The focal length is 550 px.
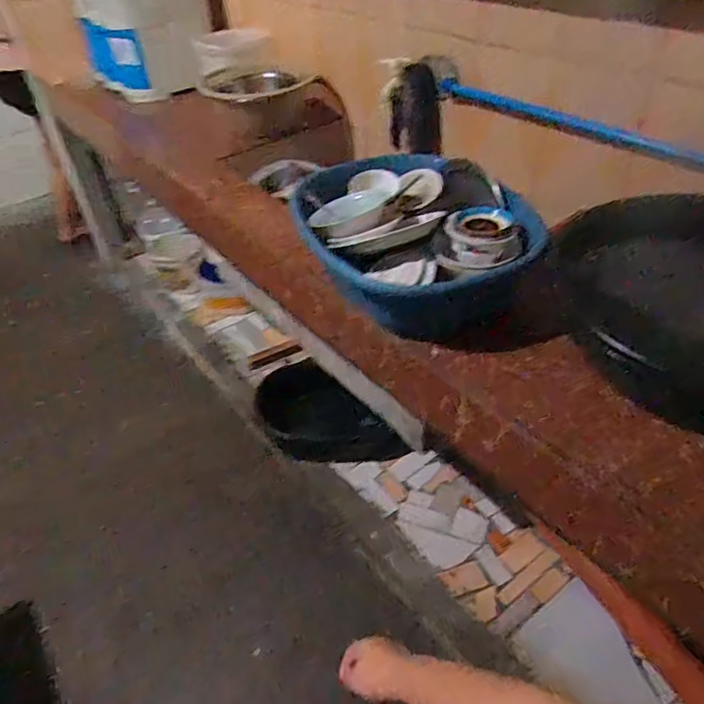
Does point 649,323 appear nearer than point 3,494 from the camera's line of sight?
Yes

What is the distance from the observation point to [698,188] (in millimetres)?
891

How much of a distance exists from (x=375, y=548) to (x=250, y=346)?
0.92 m

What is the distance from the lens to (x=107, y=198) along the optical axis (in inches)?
86.27

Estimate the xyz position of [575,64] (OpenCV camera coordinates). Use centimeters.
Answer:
(43.3, -55.9, 106.2)

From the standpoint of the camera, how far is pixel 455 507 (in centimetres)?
147.8

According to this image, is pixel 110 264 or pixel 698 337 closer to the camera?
pixel 698 337

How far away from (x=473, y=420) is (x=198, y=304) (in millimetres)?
1778

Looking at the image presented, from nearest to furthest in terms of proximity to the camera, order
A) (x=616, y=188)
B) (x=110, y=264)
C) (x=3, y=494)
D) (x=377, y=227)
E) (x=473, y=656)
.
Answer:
(x=377, y=227), (x=616, y=188), (x=473, y=656), (x=3, y=494), (x=110, y=264)

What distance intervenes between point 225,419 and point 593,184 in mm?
1284

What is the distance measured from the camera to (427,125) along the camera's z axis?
1.33 m

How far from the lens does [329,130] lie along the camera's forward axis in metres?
1.59

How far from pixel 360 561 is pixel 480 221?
1.04 metres

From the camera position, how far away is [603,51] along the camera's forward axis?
1.01 metres

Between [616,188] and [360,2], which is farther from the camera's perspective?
[360,2]

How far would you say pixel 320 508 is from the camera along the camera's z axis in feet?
5.33

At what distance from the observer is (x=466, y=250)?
88.3cm

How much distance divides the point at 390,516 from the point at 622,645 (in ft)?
1.94

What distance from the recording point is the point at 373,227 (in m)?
0.95

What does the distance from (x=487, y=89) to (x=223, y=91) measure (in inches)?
30.28

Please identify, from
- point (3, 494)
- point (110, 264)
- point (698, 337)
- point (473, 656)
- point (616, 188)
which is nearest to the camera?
point (698, 337)

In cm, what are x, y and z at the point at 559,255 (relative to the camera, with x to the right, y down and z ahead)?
(33.8, -15.7, 89.2)

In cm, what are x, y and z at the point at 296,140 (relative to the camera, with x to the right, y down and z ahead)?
(-16.6, -62.9, 162.6)
